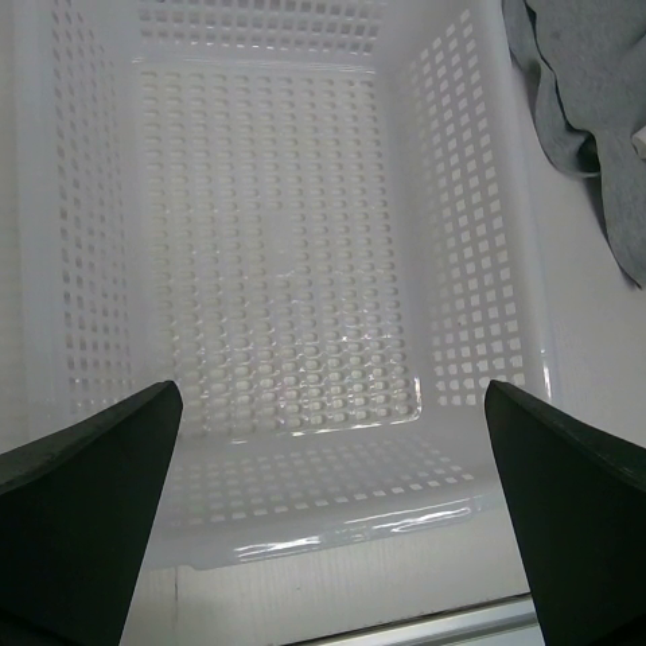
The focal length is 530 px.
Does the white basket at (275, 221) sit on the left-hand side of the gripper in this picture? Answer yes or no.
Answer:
yes
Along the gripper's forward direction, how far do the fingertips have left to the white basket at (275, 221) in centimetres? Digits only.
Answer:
21.1
